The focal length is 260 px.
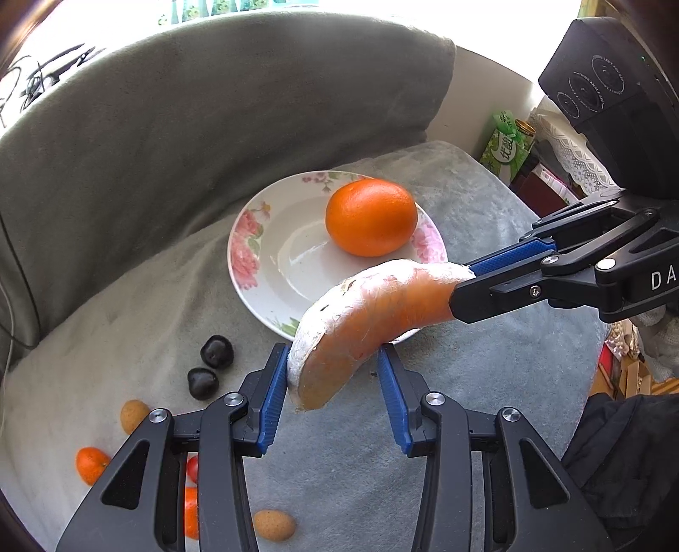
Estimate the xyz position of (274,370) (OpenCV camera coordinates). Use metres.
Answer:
(-0.023, 0.034, 0.095)

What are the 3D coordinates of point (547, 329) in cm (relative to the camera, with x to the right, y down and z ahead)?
(23.2, 5.2, 21.1)

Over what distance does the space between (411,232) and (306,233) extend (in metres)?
0.094

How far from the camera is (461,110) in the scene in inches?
16.51

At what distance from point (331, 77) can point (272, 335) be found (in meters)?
0.257

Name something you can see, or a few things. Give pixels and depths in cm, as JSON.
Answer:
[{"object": "curved orange melon slice", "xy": [374, 306], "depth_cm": 10.3}, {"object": "flowered white plate", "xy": [238, 255], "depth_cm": 19.0}, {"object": "grey sofa backrest", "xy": [212, 106], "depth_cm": 16.6}, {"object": "large orange", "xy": [371, 217], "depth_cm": 18.7}, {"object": "green carton", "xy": [505, 149], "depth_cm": 53.7}]

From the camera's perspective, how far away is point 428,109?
12.79 inches

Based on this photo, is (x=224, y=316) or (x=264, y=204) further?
(x=264, y=204)

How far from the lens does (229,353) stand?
0.168 m

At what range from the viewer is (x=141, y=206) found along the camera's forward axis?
0.617 ft

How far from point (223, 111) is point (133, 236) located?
149 millimetres

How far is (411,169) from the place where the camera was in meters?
0.315

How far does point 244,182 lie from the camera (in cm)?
25.7

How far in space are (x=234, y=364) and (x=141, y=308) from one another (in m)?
0.105

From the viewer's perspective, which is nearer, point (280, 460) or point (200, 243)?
point (280, 460)

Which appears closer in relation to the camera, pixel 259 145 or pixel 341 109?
pixel 259 145

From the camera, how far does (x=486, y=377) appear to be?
7.21 inches

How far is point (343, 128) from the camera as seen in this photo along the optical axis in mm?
278
